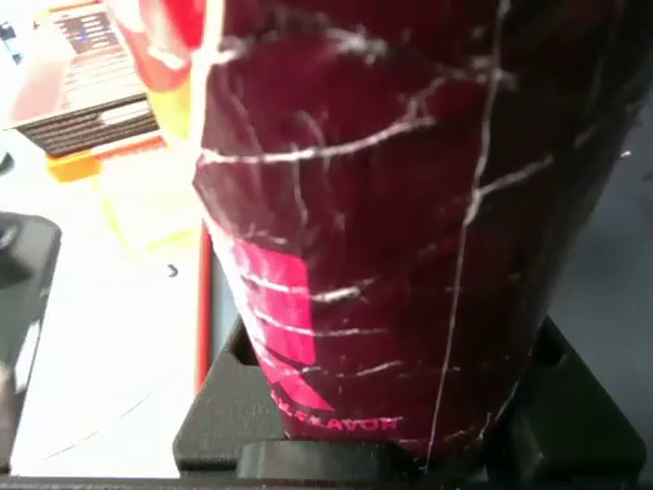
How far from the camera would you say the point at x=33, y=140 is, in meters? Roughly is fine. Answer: About 0.74 m.
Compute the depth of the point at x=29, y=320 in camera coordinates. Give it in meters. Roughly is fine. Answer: About 0.46 m.
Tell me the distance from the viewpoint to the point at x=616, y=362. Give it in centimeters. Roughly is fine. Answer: About 22 cm.
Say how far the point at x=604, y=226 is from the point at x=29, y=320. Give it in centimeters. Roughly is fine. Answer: About 51 cm.
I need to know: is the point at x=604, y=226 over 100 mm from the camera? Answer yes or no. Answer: Yes.
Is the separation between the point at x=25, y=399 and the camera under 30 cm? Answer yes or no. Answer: No.
